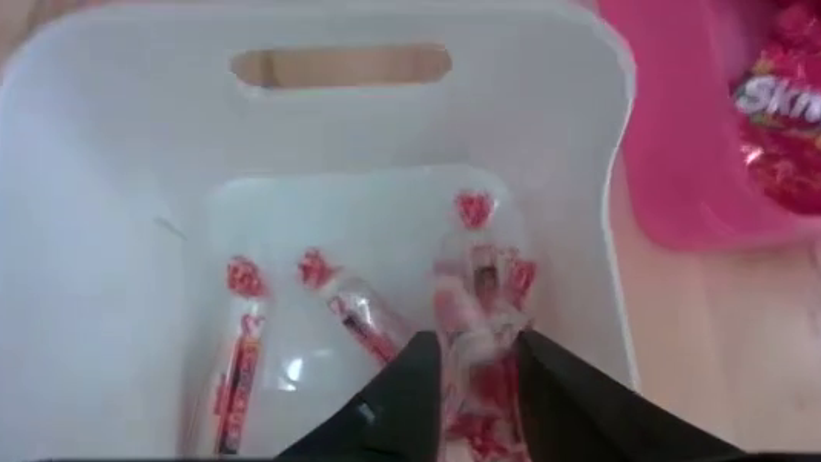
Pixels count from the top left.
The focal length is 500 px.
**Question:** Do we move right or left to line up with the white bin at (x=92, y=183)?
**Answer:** left

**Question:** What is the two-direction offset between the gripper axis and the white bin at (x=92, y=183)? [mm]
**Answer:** 97 millimeters left and 34 millimeters up

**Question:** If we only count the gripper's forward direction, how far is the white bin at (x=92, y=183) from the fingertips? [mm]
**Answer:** around 26 millimeters

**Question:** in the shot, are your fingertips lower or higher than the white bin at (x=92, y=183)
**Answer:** lower

